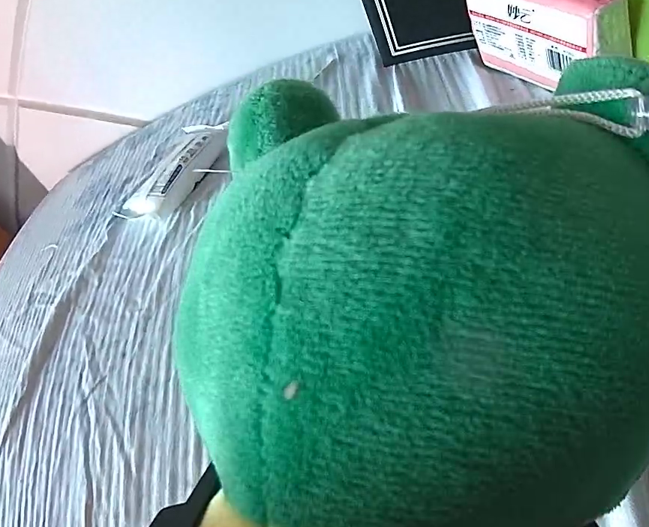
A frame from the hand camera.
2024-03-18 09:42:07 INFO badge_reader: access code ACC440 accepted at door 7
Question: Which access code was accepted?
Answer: The accepted access code was ACC440.

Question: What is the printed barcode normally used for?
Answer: Scanning to identify a product

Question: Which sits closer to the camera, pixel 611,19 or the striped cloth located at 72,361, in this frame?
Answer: pixel 611,19

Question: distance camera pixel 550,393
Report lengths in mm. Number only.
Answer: 56

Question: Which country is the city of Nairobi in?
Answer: Nairobi is in Kenya.

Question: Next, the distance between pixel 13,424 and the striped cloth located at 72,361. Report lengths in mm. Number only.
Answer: 82

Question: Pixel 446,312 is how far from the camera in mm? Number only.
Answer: 60

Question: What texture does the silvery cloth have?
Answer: It has thin, wrinkled ridges running along it.

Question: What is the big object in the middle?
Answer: It is a green plush toy.

